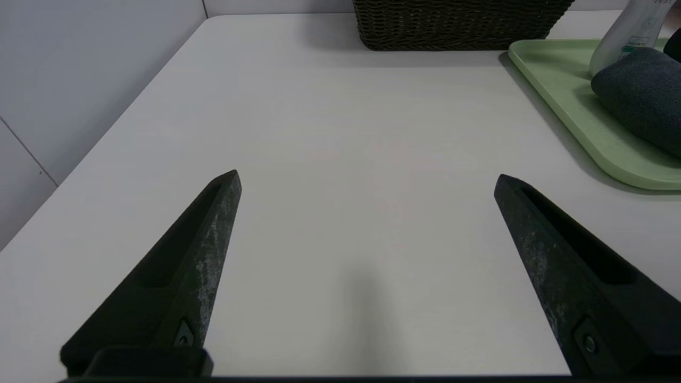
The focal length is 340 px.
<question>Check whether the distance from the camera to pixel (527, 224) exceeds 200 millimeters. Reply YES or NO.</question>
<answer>NO</answer>
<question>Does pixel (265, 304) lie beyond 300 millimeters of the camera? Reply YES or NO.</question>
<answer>NO</answer>
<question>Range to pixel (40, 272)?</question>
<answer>212 millimeters</answer>
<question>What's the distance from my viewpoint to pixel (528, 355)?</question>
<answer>170 millimeters</answer>
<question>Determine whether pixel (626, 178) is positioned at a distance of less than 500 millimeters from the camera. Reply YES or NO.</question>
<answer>YES</answer>
